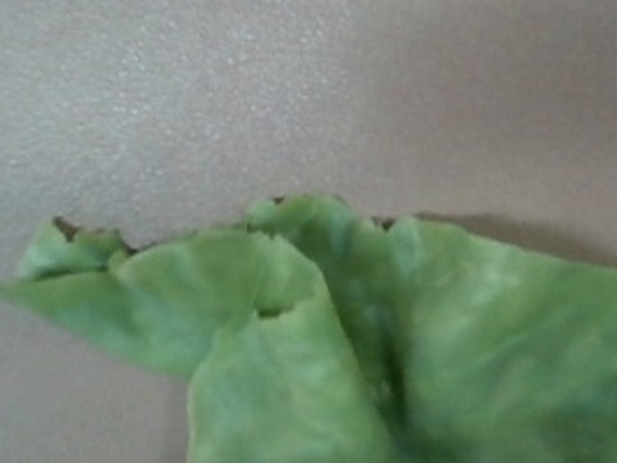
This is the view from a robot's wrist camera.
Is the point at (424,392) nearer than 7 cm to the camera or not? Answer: no
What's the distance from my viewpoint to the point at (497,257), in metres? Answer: 0.161
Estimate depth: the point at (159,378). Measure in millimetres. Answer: 186
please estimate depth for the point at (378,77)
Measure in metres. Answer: 0.167
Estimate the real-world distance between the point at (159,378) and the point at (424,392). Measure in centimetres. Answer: 5.3
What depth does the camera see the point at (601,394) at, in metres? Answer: 0.164
